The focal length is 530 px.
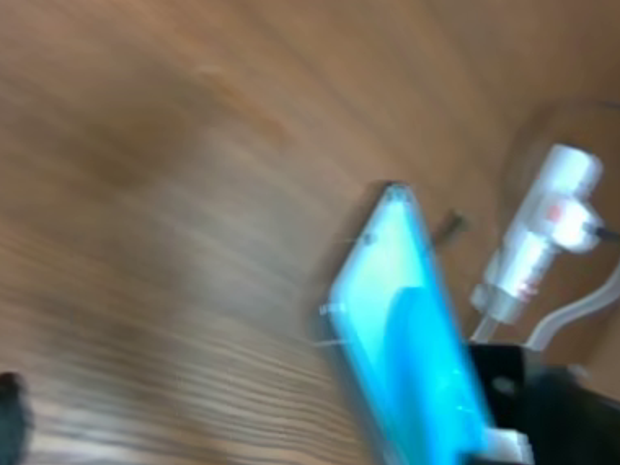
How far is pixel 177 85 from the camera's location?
1.003ft

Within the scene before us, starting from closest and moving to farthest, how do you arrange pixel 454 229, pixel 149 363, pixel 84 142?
pixel 84 142 < pixel 149 363 < pixel 454 229

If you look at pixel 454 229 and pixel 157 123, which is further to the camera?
pixel 454 229

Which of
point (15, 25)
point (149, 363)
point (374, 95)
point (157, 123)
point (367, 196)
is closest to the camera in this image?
point (15, 25)

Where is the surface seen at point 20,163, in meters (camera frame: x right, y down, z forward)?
(-0.153, -0.036, 0.269)

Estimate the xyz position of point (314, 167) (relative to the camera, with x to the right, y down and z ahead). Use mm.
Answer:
(2, -48, 391)

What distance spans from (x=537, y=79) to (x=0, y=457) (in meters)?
0.55

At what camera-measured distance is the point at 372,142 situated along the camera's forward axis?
418 millimetres

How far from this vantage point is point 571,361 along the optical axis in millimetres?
838

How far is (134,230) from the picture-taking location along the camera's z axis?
322 millimetres

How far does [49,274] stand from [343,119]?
0.743 feet

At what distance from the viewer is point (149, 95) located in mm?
298

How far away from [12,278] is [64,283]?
0.03 m

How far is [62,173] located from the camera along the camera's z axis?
11.17 inches

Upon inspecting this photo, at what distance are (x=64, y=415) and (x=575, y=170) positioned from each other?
0.54 m

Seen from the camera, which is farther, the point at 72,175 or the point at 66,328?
the point at 66,328

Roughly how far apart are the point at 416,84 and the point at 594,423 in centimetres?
37.9

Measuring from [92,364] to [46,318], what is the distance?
48 millimetres

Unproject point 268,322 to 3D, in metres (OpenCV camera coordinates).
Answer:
(-0.033, 0.070, 0.419)

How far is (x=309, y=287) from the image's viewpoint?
0.43 metres

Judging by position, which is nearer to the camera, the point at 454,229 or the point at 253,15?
the point at 253,15

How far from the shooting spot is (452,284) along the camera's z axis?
56.0cm

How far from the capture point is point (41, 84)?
26.1 cm
